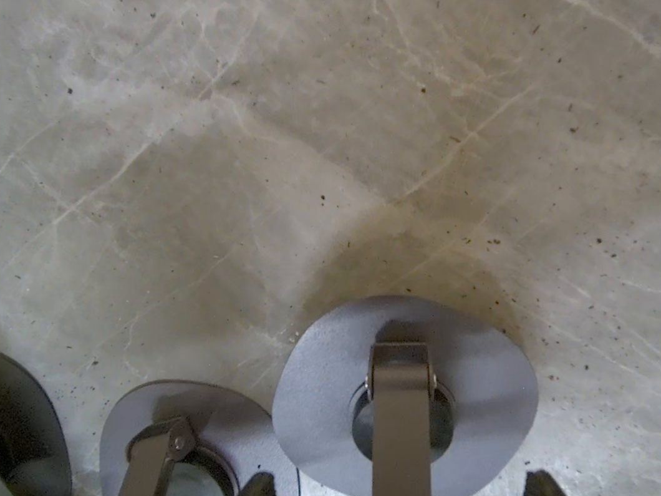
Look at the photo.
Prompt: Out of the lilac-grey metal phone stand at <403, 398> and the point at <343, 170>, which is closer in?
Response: the lilac-grey metal phone stand at <403, 398>

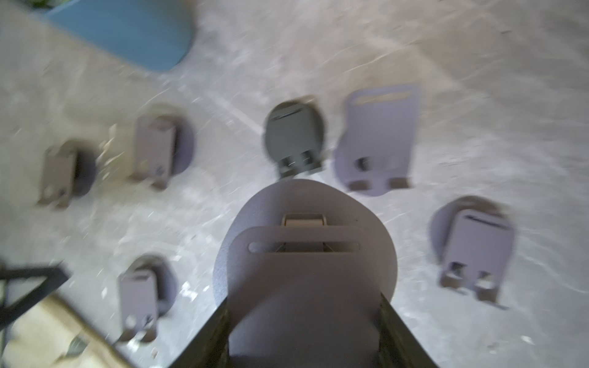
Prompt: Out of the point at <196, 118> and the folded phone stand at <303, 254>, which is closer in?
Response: the folded phone stand at <303, 254>

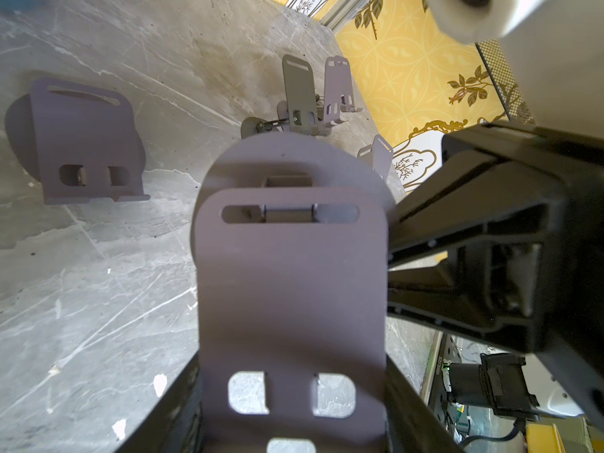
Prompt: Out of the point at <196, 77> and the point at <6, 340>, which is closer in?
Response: the point at <6, 340>

